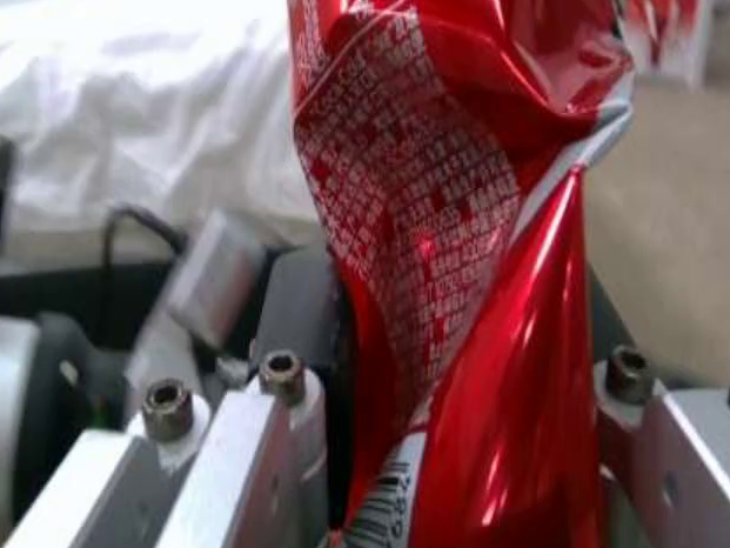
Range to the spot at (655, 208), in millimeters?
1472 millimeters
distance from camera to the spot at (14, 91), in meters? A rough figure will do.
0.66 meters
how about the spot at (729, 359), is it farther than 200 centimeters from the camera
no
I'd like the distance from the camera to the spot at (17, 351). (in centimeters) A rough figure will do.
25 centimeters
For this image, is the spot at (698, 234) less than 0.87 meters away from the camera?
no
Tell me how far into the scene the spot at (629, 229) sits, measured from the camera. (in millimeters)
1410 millimeters
